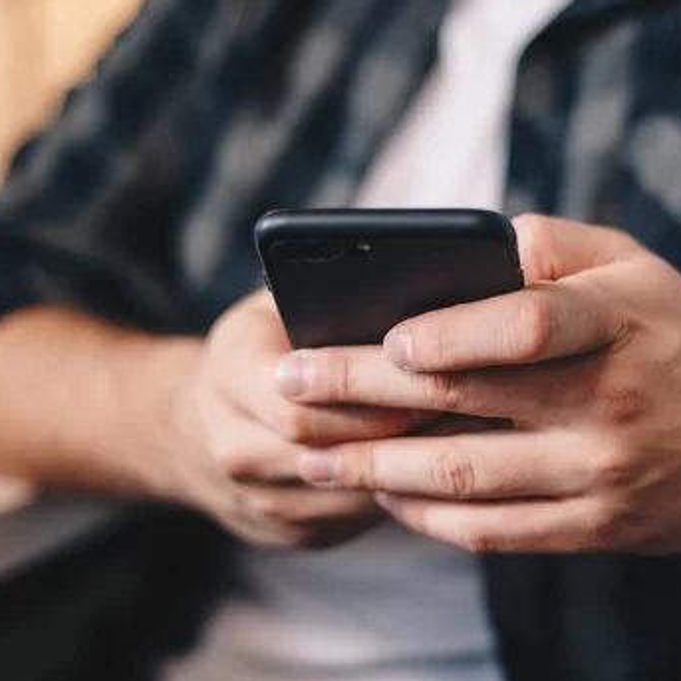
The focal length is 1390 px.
Query: The black smartphone located at (380, 267) — depth?
A. 42.0 centimeters B. 92.0 centimeters
Result: A. 42.0 centimeters
Query: Compute the norm of the vector from the surface at (400, 346) to the black smartphone located at (380, 267).
A. 5.5 centimeters B. 2.7 centimeters
Result: B. 2.7 centimeters
Query: Camera-to-surface at (400, 346) range?
A. 43.0 centimeters B. 28.2 centimeters
Result: A. 43.0 centimeters
